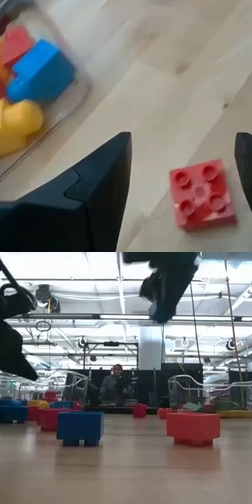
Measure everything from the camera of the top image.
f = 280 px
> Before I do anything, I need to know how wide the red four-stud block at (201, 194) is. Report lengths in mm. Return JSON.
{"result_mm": 32}
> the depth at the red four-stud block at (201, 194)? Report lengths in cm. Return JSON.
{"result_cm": 15.6}
